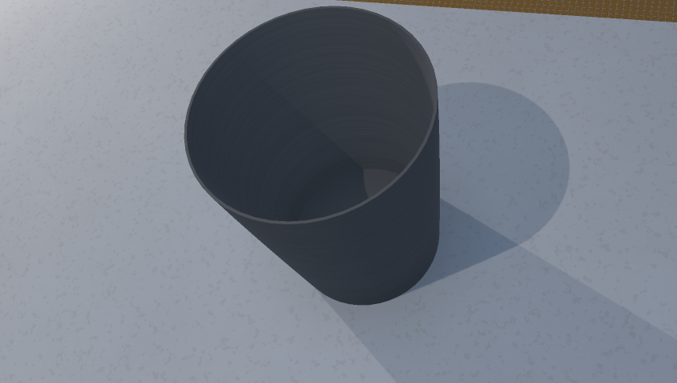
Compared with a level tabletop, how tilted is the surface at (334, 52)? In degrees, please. 87
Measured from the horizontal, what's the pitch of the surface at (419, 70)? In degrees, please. 88
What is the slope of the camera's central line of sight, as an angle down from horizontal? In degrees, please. 60
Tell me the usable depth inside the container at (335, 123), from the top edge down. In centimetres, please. 13
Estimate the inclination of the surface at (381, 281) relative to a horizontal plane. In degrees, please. 86
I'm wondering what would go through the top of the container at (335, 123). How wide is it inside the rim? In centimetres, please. 10
